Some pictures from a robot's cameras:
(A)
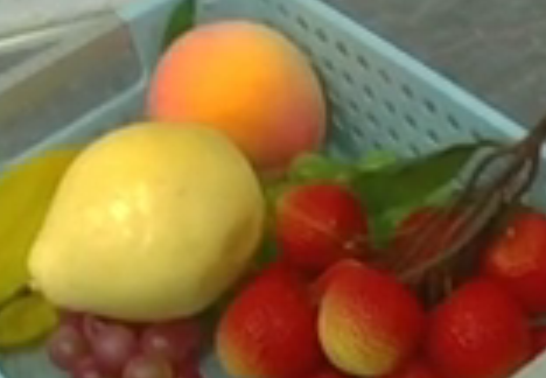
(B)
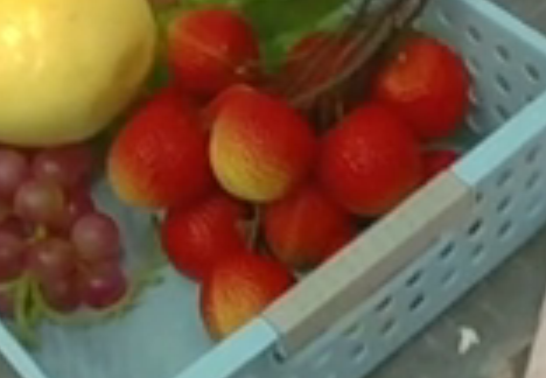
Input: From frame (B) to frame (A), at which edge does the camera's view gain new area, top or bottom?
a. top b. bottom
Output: a
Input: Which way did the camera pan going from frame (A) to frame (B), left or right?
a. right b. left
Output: a
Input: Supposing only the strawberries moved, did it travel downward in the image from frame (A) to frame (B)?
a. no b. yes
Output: a
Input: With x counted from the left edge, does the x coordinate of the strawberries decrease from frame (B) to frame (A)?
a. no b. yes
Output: a
